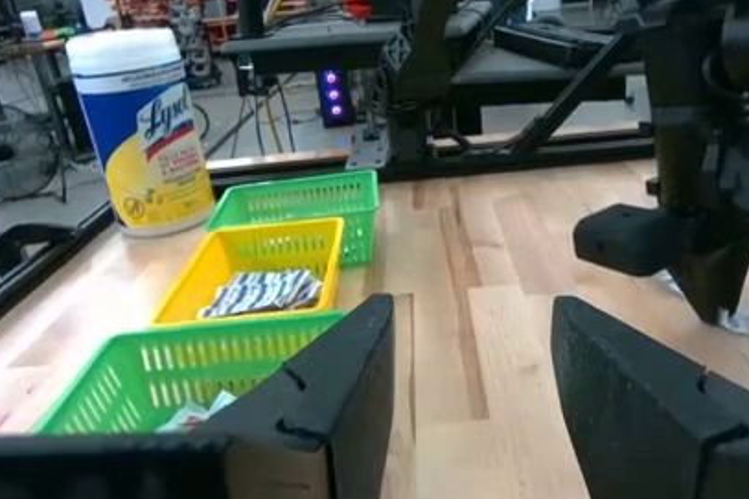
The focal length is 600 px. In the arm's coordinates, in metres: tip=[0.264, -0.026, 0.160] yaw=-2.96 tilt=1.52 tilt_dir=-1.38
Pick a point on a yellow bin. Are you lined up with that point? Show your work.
Yellow bin: at (258, 247)
Spot straight below the gripper: below the picture
Error right in the picture: about -0.167 m
Error up in the picture: about 0.365 m
Picture right, in the arm's axes = (cos(yaw), sin(yaw)) = (cos(-2.96), sin(-2.96)) = (-0.984, -0.181)
Picture up, in the arm's axes = (-sin(yaw), cos(yaw)) = (0.181, -0.984)
Move = error right * picture right + error up * picture up = -0.167 * (-0.984, -0.181) + 0.365 * (0.181, -0.984) = (0.230, -0.329) m
New position = tip + move = (0.264, -0.026) + (0.230, -0.329) = (0.494, -0.355) m
Length of the move = sqrt(0.230^2 + (-0.329)^2) = 0.401 m
Lined up (within 0.02 m)? 0.401 >= 0.02, so no
